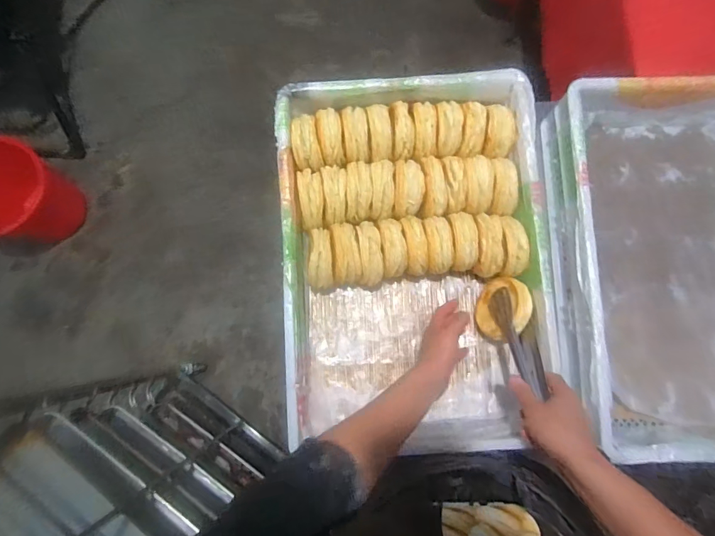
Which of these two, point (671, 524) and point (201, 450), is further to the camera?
point (201, 450)

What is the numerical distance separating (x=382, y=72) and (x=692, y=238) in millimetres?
1420

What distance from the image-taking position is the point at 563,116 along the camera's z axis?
2.350 ft

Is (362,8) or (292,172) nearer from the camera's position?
(292,172)

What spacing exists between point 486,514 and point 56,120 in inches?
82.50

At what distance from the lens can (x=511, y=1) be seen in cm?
172.0

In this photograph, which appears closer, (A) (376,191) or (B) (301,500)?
(B) (301,500)

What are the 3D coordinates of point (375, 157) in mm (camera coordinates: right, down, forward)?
(31, -193, 726)

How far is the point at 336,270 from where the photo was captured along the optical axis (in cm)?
67.6

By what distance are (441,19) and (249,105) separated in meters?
0.914

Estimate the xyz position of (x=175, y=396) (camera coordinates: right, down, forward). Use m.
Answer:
(-0.607, 0.429, 1.381)

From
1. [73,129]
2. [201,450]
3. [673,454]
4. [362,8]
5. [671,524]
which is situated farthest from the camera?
[362,8]

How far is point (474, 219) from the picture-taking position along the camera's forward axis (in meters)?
0.682

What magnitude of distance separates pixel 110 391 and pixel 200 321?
488 mm

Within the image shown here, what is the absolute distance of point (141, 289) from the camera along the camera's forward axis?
5.517 ft

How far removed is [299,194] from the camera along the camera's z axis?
678 millimetres

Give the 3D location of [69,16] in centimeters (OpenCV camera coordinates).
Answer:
(-120.3, -105.3, 172.8)

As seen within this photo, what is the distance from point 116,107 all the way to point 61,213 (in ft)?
1.608

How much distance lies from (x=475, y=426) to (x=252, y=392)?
106.8 centimetres

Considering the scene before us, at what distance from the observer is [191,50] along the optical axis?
5.704ft

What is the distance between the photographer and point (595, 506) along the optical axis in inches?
17.65

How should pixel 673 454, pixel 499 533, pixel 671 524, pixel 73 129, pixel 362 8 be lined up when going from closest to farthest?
1. pixel 499 533
2. pixel 671 524
3. pixel 673 454
4. pixel 73 129
5. pixel 362 8

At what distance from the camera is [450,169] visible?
682 millimetres
